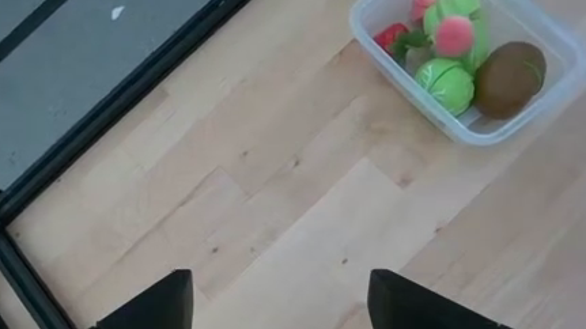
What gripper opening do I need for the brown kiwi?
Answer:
4.6 cm
